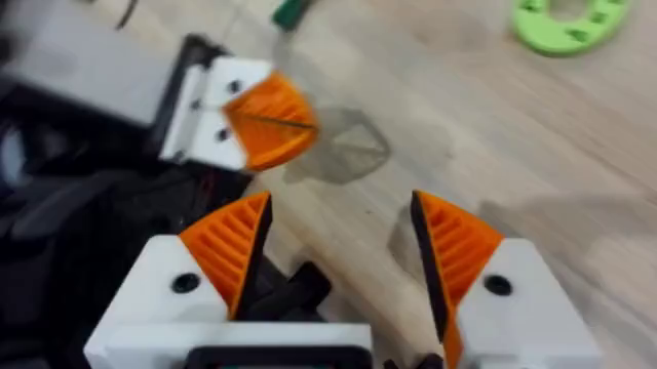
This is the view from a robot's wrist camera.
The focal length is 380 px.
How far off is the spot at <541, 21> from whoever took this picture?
34.2 centimeters
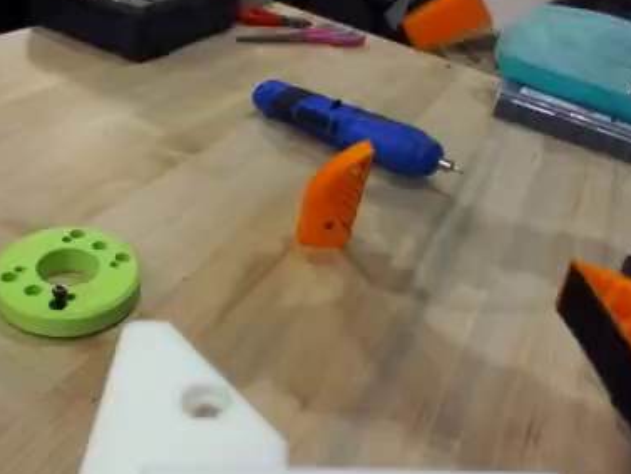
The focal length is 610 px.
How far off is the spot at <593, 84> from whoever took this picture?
76.4 centimeters
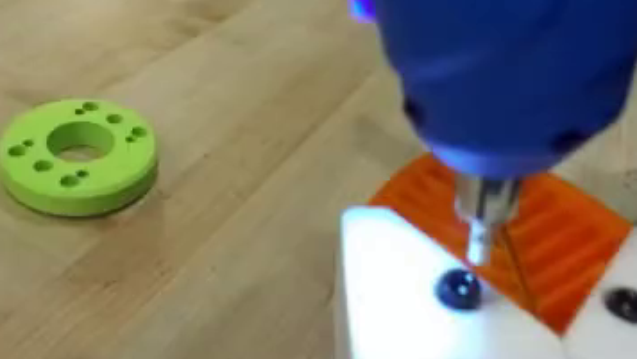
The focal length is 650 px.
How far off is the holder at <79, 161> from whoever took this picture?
39.3 centimeters
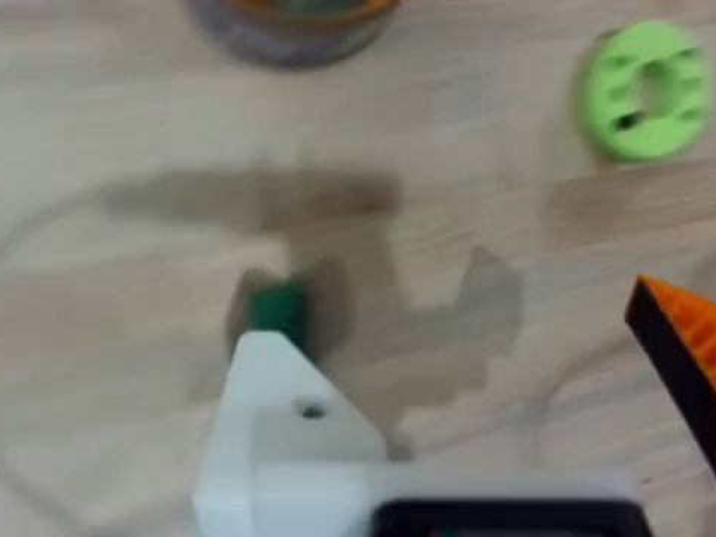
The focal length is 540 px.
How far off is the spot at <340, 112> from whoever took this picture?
33.2 centimeters
